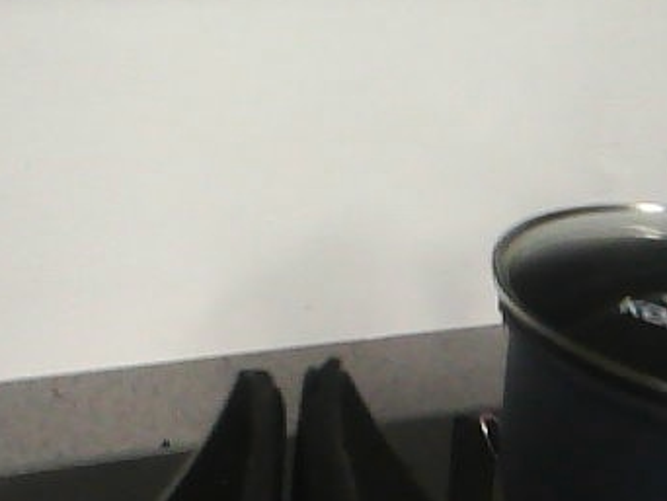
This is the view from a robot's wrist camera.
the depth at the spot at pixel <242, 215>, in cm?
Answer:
56.2 centimetres
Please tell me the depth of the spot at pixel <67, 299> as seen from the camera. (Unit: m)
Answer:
0.552 metres
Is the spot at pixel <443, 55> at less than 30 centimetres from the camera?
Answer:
nope
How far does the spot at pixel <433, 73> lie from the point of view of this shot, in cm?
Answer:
55.8 centimetres
